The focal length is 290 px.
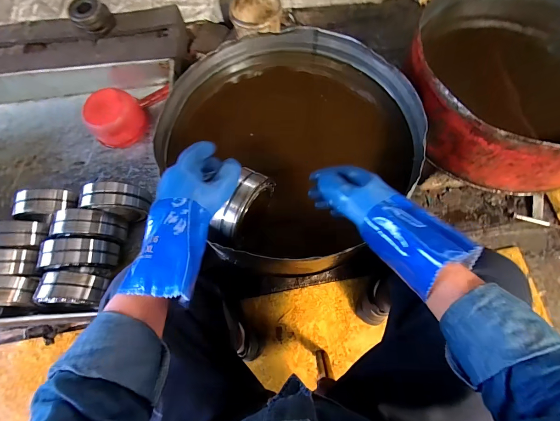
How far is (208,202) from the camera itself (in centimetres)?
37.1

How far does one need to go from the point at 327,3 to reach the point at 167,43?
2.024ft

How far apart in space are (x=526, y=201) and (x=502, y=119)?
35.2 cm

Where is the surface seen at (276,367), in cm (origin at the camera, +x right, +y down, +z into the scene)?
(-1.0, 41.8, 77.1)

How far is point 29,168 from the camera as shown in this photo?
2.707 ft

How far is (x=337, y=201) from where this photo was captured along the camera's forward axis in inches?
15.33

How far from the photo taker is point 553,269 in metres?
0.789

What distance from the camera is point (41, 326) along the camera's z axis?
2.591 ft

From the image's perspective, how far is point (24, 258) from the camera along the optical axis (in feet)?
2.174

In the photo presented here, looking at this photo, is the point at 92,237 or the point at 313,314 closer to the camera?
the point at 92,237

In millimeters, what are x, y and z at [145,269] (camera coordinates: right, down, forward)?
(-144, 63, 309)

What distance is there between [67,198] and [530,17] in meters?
1.283

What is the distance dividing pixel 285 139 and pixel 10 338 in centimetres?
92.3

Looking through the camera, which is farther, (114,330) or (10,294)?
(10,294)

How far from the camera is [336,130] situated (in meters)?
0.696

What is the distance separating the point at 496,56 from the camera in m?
1.055

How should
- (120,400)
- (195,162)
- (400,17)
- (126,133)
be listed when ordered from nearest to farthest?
(120,400)
(195,162)
(126,133)
(400,17)

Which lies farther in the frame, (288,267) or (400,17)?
(400,17)

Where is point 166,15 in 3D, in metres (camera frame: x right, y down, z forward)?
(-0.390, -0.671, 0.998)

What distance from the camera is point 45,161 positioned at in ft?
2.726

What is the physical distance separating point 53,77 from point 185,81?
0.482 meters

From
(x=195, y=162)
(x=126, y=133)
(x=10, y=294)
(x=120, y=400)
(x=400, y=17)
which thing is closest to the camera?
(x=120, y=400)

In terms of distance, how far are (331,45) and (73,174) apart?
0.774 meters
